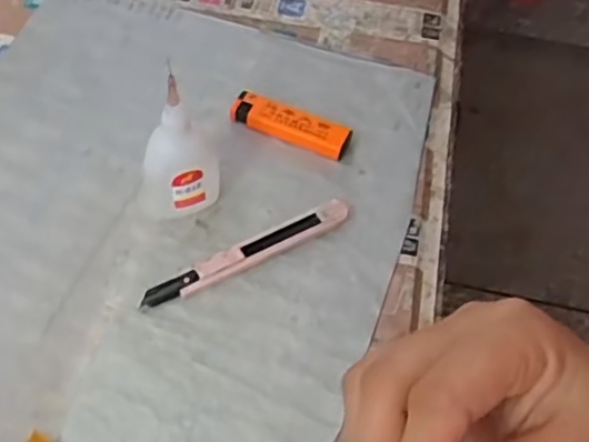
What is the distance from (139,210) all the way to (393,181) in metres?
0.163

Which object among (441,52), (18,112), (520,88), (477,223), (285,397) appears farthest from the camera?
(520,88)

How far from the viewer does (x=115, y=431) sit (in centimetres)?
35.1

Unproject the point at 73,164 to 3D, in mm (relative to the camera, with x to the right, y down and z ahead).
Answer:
(-144, -37, 446)

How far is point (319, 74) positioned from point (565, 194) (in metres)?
1.001

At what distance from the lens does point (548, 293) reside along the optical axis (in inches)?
48.76

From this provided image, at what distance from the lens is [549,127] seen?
1448 mm

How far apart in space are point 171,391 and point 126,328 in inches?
1.86

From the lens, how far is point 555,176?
138.6cm

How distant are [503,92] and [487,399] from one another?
1.304m

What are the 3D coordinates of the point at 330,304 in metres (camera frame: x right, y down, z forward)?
(0.020, 0.049, 0.401)

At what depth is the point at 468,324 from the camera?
8.88 inches

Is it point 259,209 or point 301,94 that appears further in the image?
point 301,94

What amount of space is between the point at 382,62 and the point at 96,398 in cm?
30.7

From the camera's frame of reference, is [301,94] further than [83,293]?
Yes

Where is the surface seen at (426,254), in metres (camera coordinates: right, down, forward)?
(0.080, 0.021, 0.432)

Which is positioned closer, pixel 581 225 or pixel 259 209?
pixel 259 209

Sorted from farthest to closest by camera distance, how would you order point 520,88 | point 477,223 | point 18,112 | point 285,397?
1. point 520,88
2. point 477,223
3. point 18,112
4. point 285,397

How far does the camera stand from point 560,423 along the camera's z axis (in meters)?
0.215

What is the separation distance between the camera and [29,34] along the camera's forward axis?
0.506 metres

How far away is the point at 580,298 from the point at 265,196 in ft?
3.180

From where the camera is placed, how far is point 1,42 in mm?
500

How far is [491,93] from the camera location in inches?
55.55
